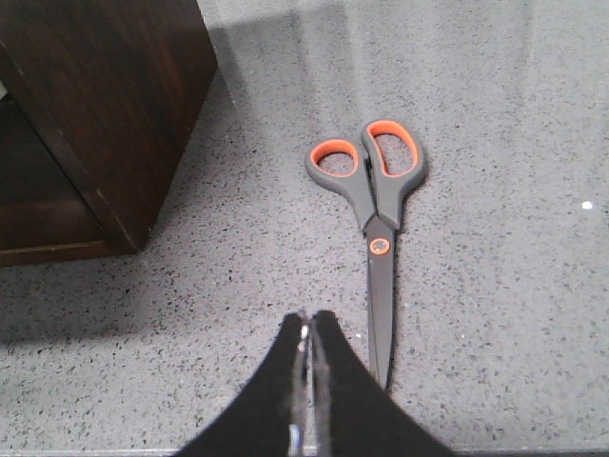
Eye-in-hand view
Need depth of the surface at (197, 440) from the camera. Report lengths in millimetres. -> Roughly 65 millimetres
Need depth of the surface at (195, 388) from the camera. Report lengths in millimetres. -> Roughly 225 millimetres
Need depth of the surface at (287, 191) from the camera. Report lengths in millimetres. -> Roughly 315 millimetres
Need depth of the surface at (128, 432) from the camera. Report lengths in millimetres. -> Roughly 216 millimetres
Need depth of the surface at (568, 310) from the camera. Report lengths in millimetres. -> Roughly 216 millimetres
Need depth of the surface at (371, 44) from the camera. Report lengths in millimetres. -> Roughly 445 millimetres
